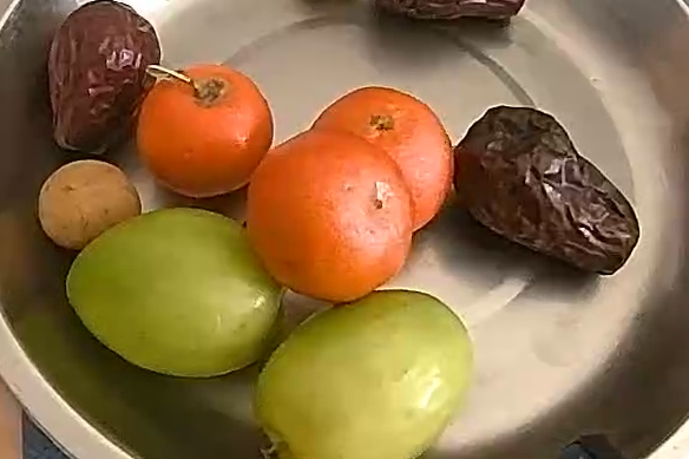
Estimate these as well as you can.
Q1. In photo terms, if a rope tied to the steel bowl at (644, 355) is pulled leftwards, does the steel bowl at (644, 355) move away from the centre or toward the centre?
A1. toward the centre

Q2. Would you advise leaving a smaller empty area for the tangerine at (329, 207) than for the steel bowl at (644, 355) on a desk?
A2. yes

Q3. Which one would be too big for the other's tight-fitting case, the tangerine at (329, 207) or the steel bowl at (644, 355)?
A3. the steel bowl

